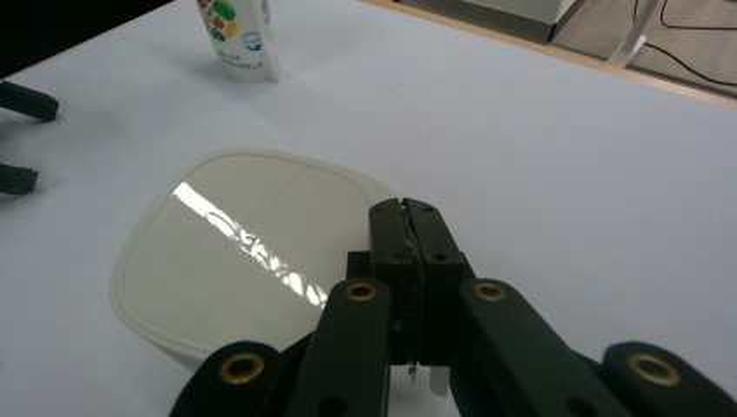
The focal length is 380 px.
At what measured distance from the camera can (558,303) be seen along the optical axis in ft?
0.72

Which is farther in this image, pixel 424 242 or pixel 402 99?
pixel 402 99

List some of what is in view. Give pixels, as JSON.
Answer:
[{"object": "lid", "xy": [242, 261]}]

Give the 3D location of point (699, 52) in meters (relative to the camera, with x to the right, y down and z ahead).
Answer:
(1.269, -0.598, 1.431)

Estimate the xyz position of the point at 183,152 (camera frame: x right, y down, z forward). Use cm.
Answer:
(-15.3, -4.8, 31.3)

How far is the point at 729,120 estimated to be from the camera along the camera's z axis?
304 millimetres

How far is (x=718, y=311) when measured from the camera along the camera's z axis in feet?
0.70

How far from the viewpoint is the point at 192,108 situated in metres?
0.35

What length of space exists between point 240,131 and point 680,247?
0.33 metres

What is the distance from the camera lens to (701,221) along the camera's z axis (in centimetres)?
24.9

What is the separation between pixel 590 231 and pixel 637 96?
0.542 feet

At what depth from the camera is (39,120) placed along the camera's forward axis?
35.0 cm

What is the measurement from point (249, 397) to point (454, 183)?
24.5 cm

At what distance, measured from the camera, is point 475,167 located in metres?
0.29

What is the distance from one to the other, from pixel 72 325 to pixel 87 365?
0.03m

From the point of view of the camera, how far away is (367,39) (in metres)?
0.41

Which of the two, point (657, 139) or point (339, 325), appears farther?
point (657, 139)

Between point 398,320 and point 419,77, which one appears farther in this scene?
point 419,77
